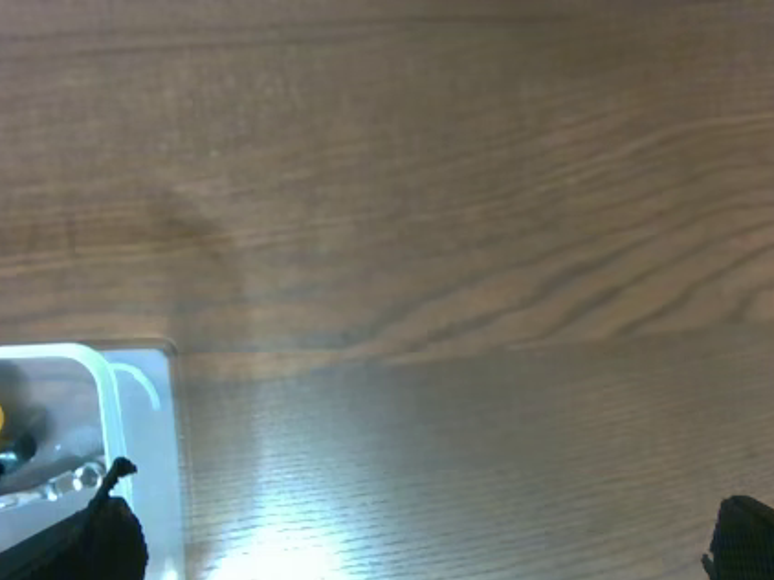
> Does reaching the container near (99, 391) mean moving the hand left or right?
left
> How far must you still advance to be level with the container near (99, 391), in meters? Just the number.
0.228
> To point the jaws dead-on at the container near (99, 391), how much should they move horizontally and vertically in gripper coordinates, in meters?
left 0.191, then down 0.108
